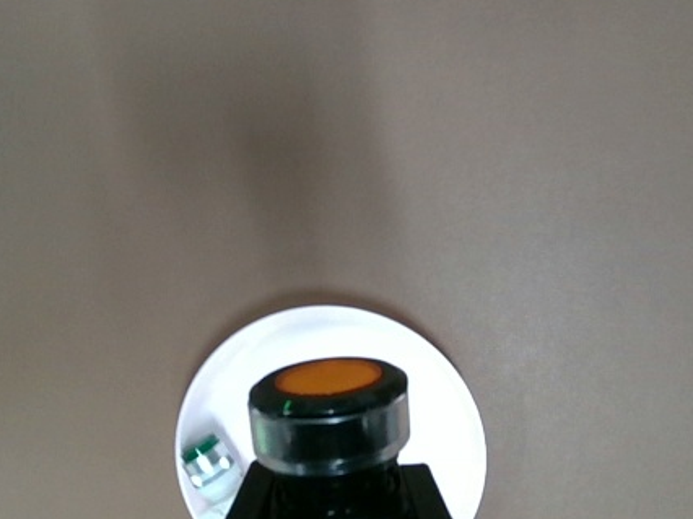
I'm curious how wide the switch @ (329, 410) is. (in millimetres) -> It measures about 34 mm.
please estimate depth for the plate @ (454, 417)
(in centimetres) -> Approximately 37.0 cm.
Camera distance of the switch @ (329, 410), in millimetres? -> I'd estimate 129 mm.
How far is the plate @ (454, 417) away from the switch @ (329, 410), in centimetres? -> Close to 25.4 cm.
